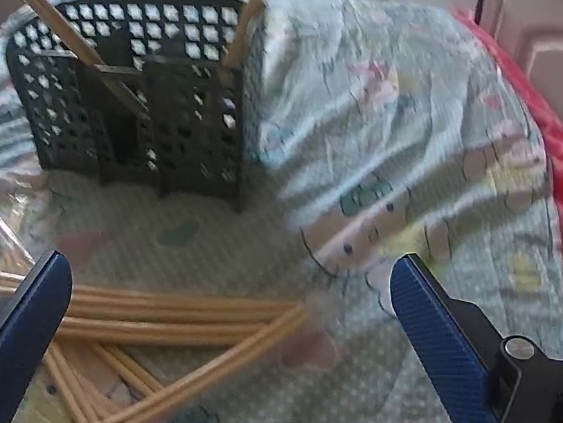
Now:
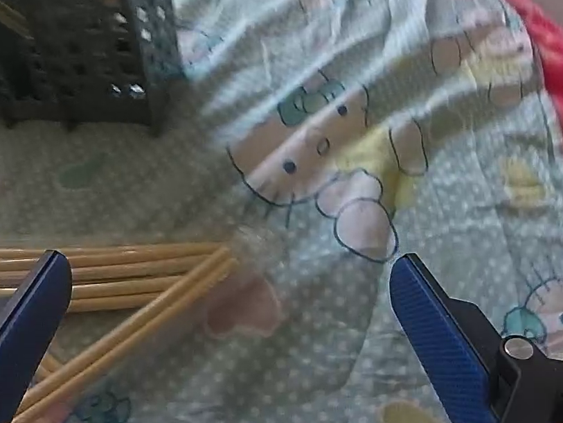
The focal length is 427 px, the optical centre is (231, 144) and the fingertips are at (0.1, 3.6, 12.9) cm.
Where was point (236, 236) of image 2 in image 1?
[307, 299]
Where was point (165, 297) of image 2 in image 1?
[251, 340]
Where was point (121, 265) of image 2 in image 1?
[214, 312]
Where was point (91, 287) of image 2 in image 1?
[189, 327]
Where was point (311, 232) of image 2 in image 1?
[361, 300]
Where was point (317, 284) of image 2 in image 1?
[365, 338]
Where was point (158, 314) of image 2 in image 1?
[245, 353]
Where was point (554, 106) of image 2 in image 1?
[558, 211]
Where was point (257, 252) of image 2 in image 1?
[321, 311]
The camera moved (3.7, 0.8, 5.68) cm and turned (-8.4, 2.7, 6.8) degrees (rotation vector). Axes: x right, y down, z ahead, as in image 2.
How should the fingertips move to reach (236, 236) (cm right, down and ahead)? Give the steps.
Match in image 1: (307, 299)
Lens distortion: too large to triangulate
Depth ≈ 18.4 cm
Right of the camera = (x − centre x) × depth / focal length = (236 − 231) × 18.4 / 427 = 0.2 cm
Down from the camera = (y − centre y) × depth / focal length = (236 − 144) × 18.4 / 427 = 4.0 cm
From the fingertips = (right, down, depth) − fingertips = (0.2, 4.0, 18.4) − (0.1, 3.6, 12.9) = (0.1, 0.4, 5.5) cm
Is that point where the fingertips would close? no
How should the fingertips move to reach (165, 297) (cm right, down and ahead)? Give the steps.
Match in image 1: (251, 340)
Lens distortion: too large to triangulate
Depth ≈ 15.3 cm
Right of the camera ≈ -2.5 cm
Down from the camera ≈ 5.8 cm
From the fingertips = (right, down, depth) − fingertips = (-2.5, 5.8, 15.3) − (0.1, 3.6, 12.9) = (-2.6, 2.2, 2.4) cm
Is that point where the fingertips would close? no
